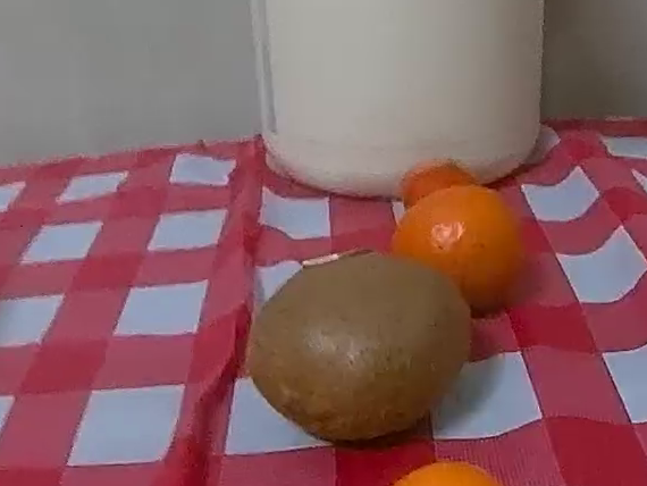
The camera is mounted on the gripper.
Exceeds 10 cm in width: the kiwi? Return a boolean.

False

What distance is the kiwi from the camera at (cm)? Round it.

21 cm

